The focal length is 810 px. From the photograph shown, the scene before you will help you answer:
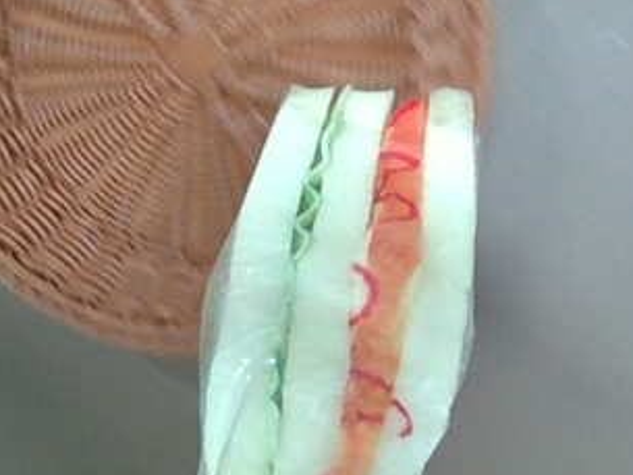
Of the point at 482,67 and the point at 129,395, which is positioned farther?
the point at 129,395

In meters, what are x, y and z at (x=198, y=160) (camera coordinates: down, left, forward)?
(-0.040, 0.062, 0.431)

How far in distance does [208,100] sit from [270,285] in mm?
281

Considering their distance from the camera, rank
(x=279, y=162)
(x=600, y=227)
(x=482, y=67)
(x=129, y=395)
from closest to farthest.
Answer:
1. (x=279, y=162)
2. (x=482, y=67)
3. (x=600, y=227)
4. (x=129, y=395)

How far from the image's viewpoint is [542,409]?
0.44 m

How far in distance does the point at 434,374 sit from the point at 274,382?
0.097 feet

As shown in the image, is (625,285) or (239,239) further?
(625,285)

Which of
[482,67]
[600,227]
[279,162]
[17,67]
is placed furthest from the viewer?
[17,67]

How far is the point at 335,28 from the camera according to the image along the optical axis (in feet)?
1.33

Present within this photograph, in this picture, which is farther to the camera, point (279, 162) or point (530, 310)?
point (530, 310)

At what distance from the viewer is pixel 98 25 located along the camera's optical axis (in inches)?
16.94

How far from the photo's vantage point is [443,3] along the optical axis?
372mm

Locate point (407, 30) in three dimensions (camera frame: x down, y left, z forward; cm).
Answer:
(-10.2, -4.6, 39.9)

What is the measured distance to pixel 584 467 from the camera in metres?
0.44

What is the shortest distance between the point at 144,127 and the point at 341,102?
260 mm

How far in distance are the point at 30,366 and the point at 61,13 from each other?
205mm

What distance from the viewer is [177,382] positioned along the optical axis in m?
0.47

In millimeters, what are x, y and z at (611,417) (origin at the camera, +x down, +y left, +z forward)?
(99, -162, 429)

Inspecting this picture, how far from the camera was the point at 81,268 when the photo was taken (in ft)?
1.42

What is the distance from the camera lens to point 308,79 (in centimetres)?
41.1

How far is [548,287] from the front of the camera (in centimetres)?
42.3

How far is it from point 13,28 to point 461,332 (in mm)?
366

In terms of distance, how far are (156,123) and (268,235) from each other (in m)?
0.28
